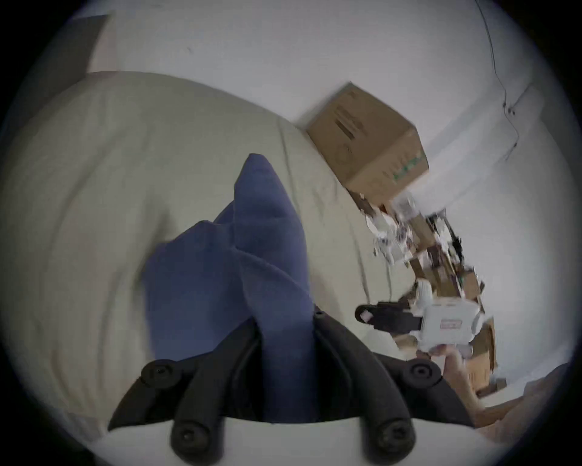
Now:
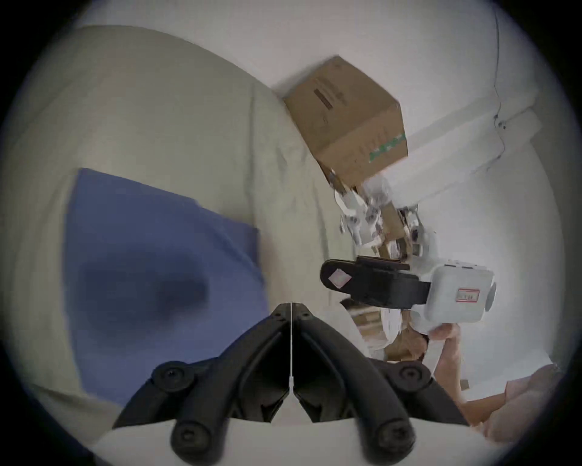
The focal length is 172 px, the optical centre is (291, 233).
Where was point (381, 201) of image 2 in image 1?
[409, 214]
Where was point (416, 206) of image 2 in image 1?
[443, 210]
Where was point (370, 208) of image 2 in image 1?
[399, 227]
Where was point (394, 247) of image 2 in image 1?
[426, 256]
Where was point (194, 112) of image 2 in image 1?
[241, 173]
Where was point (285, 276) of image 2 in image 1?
[333, 306]
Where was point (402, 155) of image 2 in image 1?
[423, 170]
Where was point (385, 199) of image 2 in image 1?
[413, 212]
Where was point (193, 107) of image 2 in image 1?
[238, 167]
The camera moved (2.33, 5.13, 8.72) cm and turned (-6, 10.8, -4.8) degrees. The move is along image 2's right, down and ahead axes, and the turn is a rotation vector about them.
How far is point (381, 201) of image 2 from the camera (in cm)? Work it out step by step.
Match in image 1: (409, 214)
Lens distortion: too large to triangulate
Depth: about 126.7 cm
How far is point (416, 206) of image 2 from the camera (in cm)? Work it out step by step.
Match in image 1: (443, 210)
Lens distortion: too large to triangulate
Depth: about 242.0 cm
